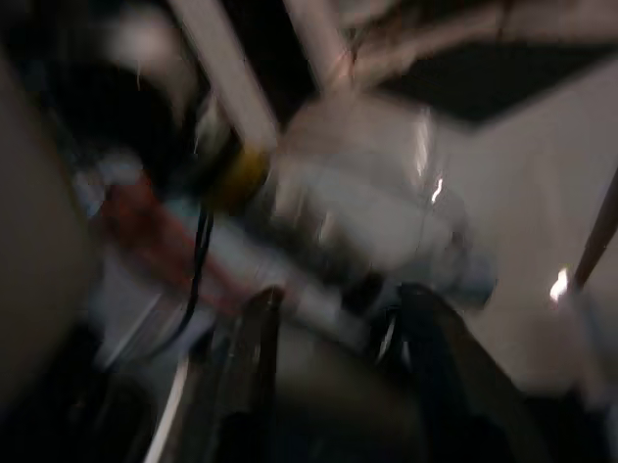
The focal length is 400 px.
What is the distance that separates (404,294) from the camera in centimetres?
10.4

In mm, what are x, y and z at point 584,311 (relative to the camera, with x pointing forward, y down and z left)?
(837, 170, -584)

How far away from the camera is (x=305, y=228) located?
0.303m

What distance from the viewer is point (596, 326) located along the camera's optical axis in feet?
2.666

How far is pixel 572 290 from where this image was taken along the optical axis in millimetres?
871

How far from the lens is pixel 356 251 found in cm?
34.1

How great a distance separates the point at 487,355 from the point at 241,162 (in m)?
0.218

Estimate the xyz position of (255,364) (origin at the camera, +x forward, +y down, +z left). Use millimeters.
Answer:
(77, 26, 10)

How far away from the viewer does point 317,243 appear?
312 millimetres

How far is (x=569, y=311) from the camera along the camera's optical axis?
0.847 metres

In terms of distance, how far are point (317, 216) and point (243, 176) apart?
7.3 cm

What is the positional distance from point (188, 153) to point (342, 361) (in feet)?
0.667

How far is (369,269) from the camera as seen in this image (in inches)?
13.36

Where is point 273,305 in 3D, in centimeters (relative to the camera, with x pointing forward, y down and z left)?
(9.6, 1.8, 0.8)

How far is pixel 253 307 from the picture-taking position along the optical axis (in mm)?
95

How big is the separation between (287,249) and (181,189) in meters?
0.092
